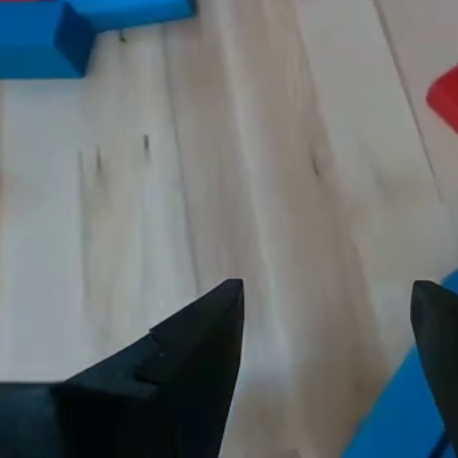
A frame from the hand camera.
In the camera image, which side of the blue block at [23, 40] is the hand on: right or left?
right
If the gripper travels 58 millimeters the way it's pointing, do its fingertips pass the point level with the blue block at [23, 40]?
no
